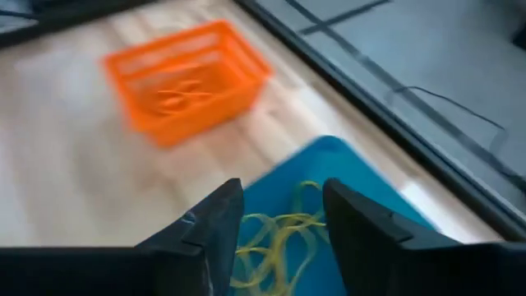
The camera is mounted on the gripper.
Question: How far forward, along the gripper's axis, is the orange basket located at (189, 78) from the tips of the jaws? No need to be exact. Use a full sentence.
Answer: The forward offset of the orange basket located at (189, 78) from the gripper's fingertips along the approach axis is 26 cm.

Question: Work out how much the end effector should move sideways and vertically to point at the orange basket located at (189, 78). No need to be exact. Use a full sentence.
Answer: To center the orange basket located at (189, 78) on the tool axis, the gripper moves 10 cm to the left and 2 cm up.

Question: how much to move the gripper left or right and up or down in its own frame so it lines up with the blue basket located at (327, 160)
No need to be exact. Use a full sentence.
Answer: Move the gripper 5 cm to the right and 4 cm down.

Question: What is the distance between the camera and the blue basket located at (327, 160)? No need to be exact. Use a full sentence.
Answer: The depth at the blue basket located at (327, 160) is 25 cm.

